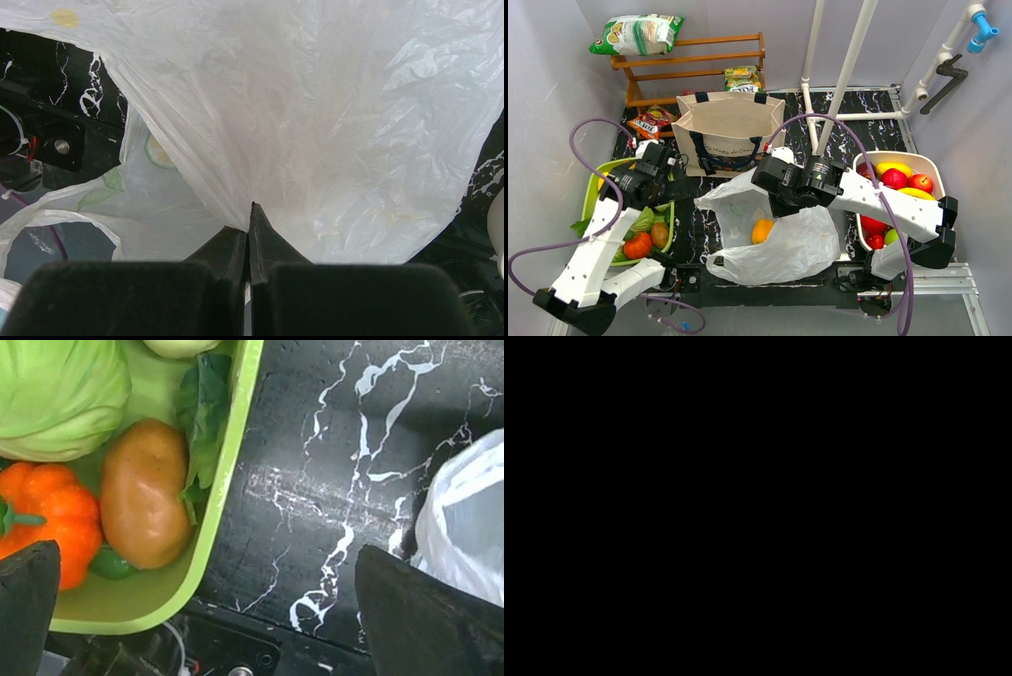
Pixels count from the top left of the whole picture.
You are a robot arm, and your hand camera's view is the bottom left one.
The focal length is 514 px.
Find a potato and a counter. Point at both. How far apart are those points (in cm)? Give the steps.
Potato: at (145, 493), depth ≈ 28.7 cm
Counter: at (384, 382), depth ≈ 32.7 cm
Difference in the image plane ≈ 16.4 cm
Depth difference = 32.7 - 28.7 = 4.0 cm
Distance = sqrt(difference in the image plane^2 + depth difference^2) = sqrt(16.4^2 + 4.0^2) = 16.9 cm
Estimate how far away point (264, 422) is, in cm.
34.2
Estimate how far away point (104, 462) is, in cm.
29.8
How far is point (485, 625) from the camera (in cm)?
8.5
